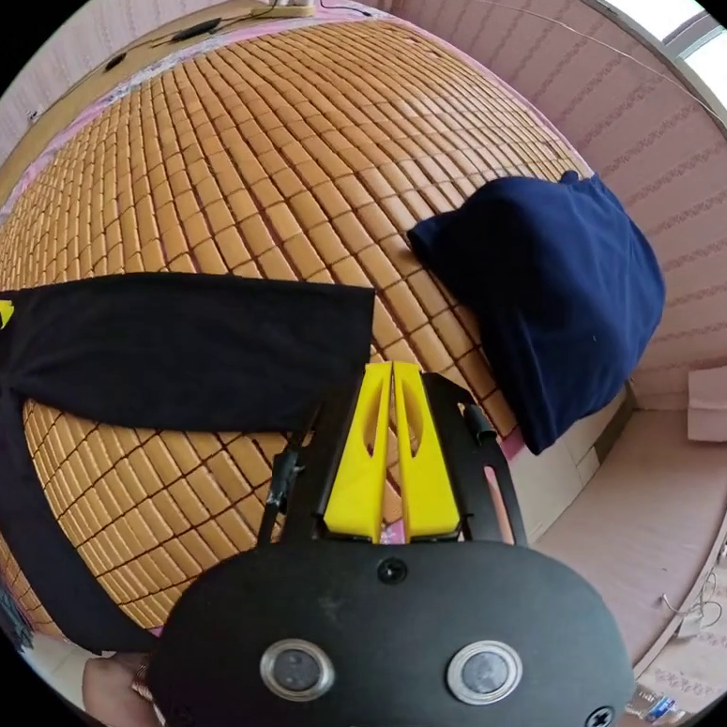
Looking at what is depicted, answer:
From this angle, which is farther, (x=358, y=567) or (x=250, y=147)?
(x=250, y=147)

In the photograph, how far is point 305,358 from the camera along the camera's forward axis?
0.22m

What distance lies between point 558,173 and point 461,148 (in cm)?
20.0

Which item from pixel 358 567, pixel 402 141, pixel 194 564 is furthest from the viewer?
pixel 402 141

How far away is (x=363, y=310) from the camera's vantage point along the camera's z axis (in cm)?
23.3

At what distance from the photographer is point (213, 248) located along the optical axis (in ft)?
0.74

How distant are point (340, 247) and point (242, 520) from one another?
10.59 inches

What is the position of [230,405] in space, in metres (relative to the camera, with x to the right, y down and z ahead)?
(-0.116, 0.036, 0.212)

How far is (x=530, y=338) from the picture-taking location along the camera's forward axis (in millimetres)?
202

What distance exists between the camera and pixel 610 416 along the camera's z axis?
0.93 m

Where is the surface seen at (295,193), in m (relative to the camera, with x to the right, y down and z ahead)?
(-0.076, -0.177, 0.241)

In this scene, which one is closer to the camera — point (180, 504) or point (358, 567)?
point (358, 567)

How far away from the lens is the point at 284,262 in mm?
231

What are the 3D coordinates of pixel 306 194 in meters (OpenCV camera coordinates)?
(-0.064, -0.176, 0.242)

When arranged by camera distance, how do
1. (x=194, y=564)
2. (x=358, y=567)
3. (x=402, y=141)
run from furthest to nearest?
(x=402, y=141)
(x=194, y=564)
(x=358, y=567)

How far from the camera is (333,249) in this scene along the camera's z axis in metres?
0.24

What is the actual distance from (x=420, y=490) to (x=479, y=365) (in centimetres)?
20.4

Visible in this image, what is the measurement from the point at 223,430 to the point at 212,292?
12.4 cm

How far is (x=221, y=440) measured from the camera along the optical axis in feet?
0.69

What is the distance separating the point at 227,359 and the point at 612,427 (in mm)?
1574

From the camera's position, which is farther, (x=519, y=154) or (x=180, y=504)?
(x=519, y=154)

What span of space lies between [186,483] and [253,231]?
0.810ft

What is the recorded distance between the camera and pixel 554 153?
12.12 inches
